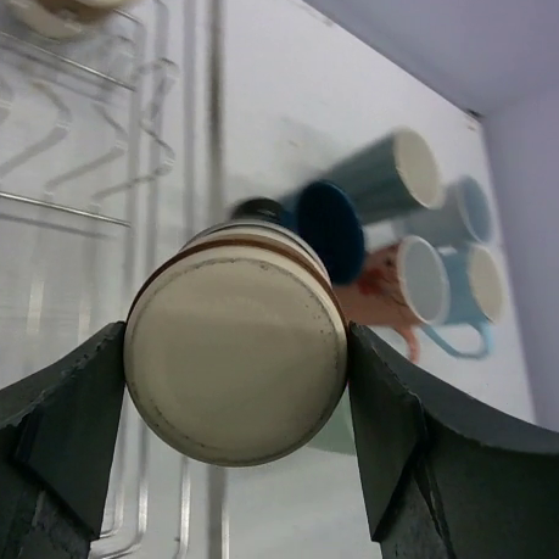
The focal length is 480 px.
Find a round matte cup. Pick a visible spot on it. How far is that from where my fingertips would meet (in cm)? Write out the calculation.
Where the fingertips would meet: at (235, 349), depth: about 14.8 cm
Round matte cup: at (236, 333), depth: about 12.9 cm
Forward = object depth - fingertip depth = 12.9 - 14.8 = -1.9 cm
Right of the fingertips: about 0.1 cm
Down from the fingertips: about -0.7 cm
Straight-line distance = sqrt(forward^2 + right^2 + down^2) = sqrt((-1.9)^2 + 0.1^2 + (-0.7)^2) = 2.0 cm
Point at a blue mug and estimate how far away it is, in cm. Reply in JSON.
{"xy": [475, 278], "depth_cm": 51.9}
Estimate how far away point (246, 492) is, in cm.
37.6
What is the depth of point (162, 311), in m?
0.129
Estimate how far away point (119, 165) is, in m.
0.361
